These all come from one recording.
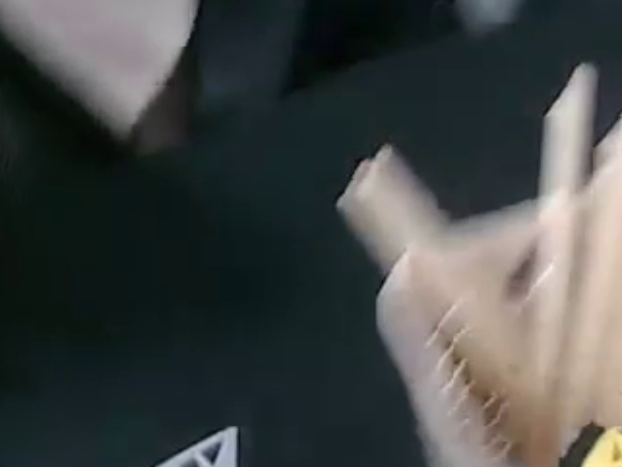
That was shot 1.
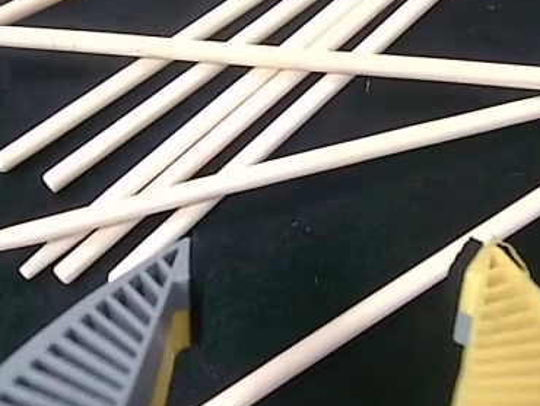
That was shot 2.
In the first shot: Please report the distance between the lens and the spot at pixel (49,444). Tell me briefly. The spot at pixel (49,444) sits 15.1 inches from the camera.
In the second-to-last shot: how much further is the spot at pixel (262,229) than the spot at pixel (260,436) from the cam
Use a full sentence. The range offset of the spot at pixel (262,229) beyond the spot at pixel (260,436) is 2.2 inches.
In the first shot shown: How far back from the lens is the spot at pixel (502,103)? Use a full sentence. The depth at the spot at pixel (502,103) is 17.5 inches.
